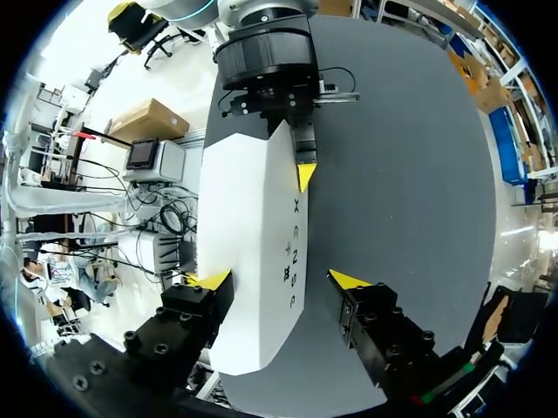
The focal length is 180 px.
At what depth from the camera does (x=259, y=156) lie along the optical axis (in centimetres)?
13.1

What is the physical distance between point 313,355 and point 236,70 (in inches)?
16.59

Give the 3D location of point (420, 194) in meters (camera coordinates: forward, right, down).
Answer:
(0.254, 0.245, -0.026)

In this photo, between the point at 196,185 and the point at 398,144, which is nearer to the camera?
the point at 398,144

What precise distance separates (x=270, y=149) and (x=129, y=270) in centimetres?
199.2

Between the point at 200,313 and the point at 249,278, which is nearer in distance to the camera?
the point at 200,313

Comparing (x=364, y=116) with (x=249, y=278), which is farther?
(x=364, y=116)

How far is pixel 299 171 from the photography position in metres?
0.188

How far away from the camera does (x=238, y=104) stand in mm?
153

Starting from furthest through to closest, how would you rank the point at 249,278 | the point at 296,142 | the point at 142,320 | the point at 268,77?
the point at 142,320
the point at 296,142
the point at 249,278
the point at 268,77

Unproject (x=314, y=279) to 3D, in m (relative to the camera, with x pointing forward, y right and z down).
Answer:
(0.277, 0.053, 0.114)

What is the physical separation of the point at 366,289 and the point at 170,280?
4.638 ft

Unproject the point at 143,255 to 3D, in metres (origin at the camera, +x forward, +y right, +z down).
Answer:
(0.840, -0.817, 0.274)

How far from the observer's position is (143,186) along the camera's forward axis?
1005mm

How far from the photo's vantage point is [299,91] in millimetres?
142

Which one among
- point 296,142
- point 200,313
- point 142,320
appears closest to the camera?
point 200,313

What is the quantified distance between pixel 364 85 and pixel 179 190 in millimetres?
1101

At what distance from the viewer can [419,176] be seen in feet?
0.835

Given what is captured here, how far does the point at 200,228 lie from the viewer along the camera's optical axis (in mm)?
130

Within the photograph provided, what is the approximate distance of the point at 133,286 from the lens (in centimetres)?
127.1

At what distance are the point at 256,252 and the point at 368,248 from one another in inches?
8.41

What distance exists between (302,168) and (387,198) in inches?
6.83

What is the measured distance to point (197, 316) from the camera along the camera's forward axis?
6.5 centimetres
